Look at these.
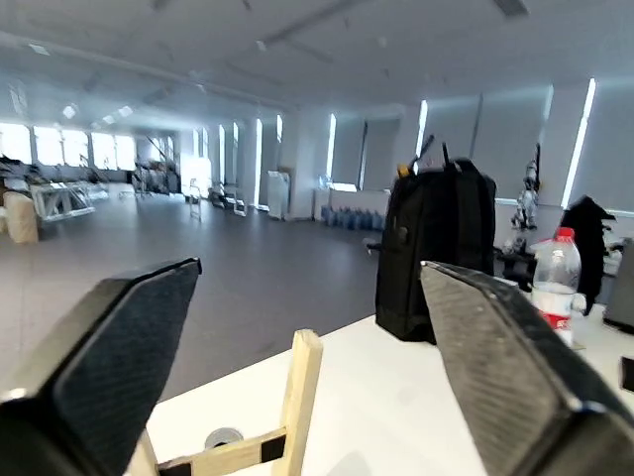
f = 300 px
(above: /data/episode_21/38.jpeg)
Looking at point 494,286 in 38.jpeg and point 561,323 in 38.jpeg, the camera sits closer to point 494,286 in 38.jpeg.
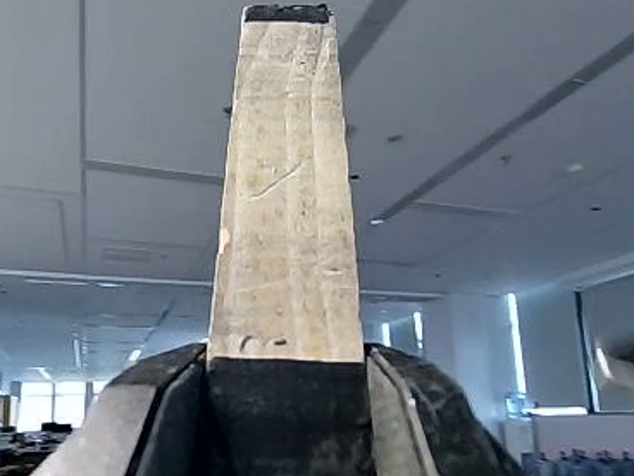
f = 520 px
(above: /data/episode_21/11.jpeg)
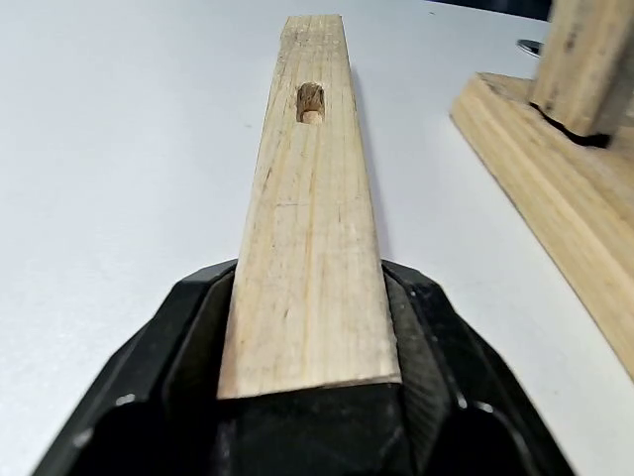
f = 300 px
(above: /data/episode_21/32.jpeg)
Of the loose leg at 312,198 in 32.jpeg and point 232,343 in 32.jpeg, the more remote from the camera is the loose leg at 312,198 in 32.jpeg.
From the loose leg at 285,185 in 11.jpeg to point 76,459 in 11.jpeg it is 8.4 cm.
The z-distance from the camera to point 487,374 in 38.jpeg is 6.2 cm.
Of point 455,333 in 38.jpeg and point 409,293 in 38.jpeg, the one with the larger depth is point 409,293 in 38.jpeg.
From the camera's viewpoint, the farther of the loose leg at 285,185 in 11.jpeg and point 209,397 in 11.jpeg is the loose leg at 285,185 in 11.jpeg.
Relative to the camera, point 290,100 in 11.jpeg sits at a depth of 15.1 cm.
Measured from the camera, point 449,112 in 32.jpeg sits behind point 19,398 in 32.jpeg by 11.2 cm.
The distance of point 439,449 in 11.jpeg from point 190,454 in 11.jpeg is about 4.0 cm.
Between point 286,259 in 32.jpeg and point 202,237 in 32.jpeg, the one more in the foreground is point 286,259 in 32.jpeg.
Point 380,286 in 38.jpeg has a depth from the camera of 81.7 cm.
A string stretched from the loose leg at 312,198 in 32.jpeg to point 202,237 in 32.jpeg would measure 4.1 cm.
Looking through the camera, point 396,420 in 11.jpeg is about 7.1 cm away.
